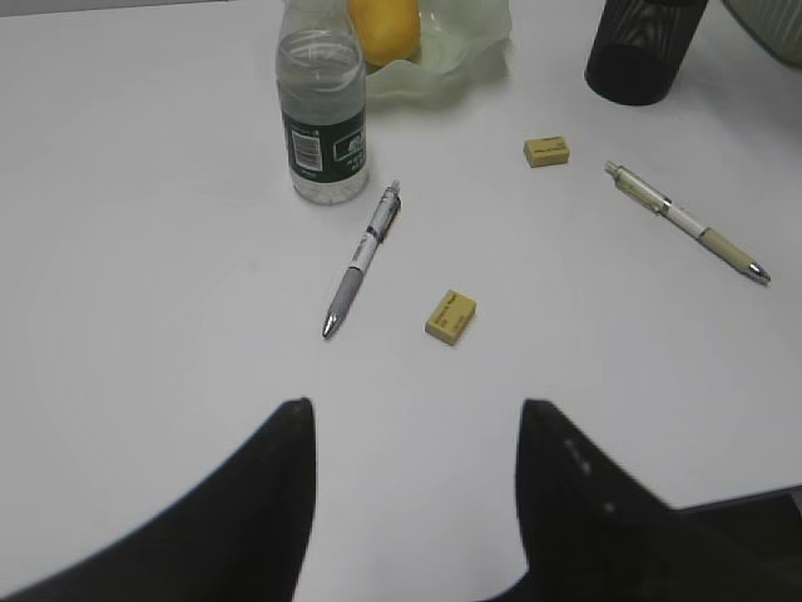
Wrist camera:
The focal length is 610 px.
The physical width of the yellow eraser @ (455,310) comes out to 2 cm.
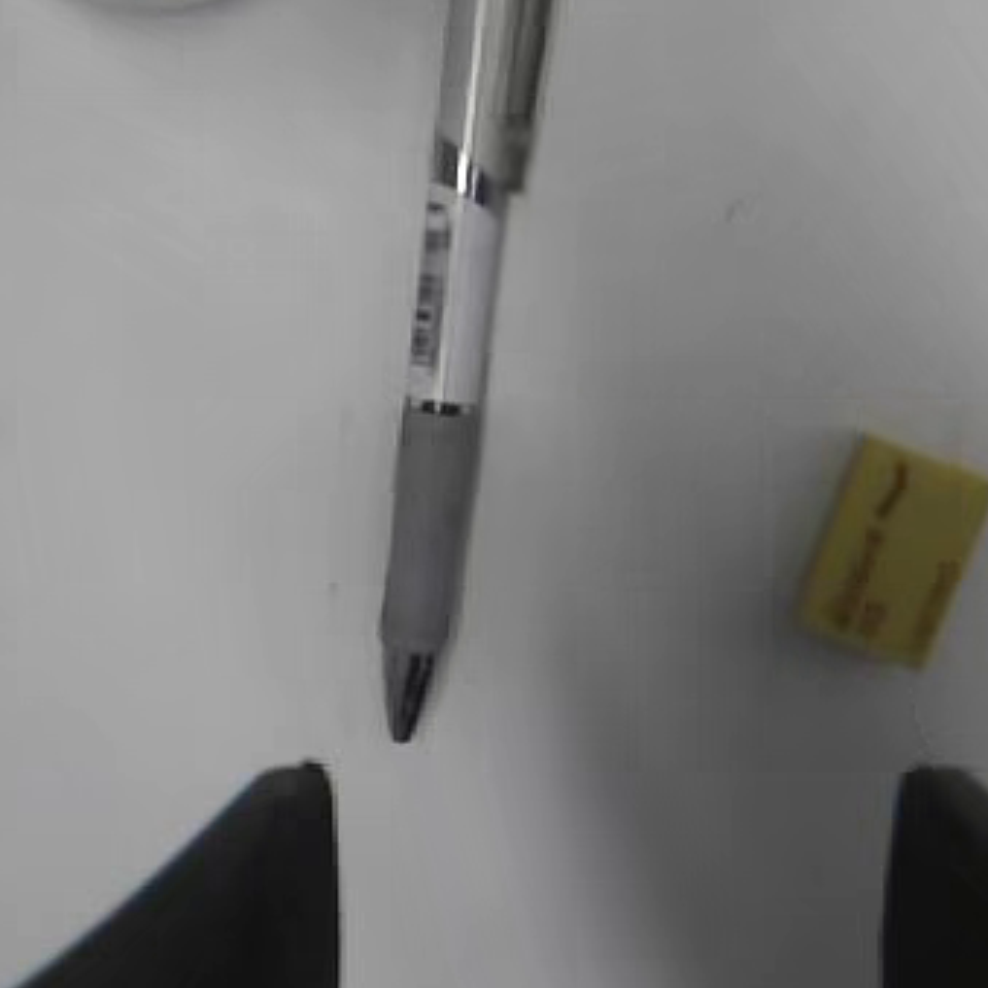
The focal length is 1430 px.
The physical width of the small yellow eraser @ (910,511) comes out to 2 cm.
